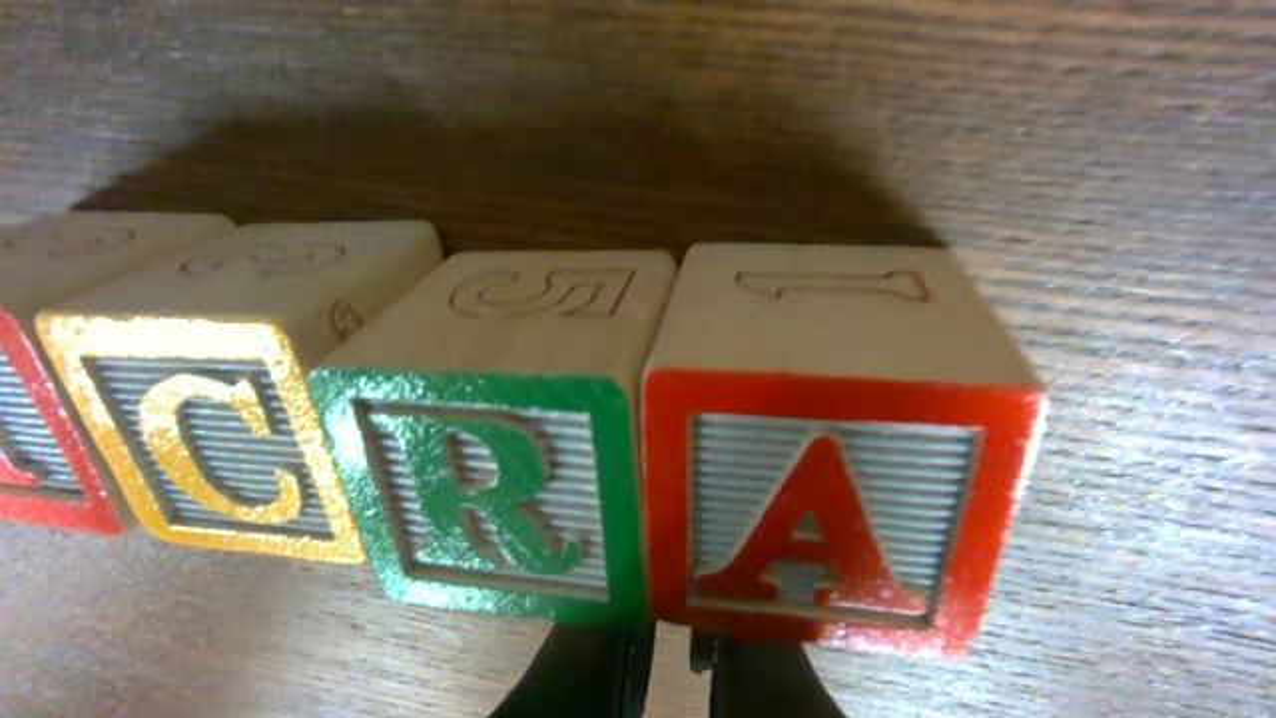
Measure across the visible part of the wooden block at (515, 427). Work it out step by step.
Physical size: about 2.8 cm
Endpoints: (322, 411), (634, 438)
Size in the image = sqrt((634 - 322)^2 + (438 - 411)^2) = 313 px
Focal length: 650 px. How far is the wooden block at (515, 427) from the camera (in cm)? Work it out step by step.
Distance = focal length * physical size / size in the image = 650 * 2.8 / 313 = 5.8 cm
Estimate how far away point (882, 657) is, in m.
0.10
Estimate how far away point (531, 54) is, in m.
0.07
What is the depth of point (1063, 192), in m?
0.07
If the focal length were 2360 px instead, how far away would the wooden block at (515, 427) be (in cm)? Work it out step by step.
Distance = focal length * physical size / size in the image = 2360 * 2.8 / 313 = 21.1 cm
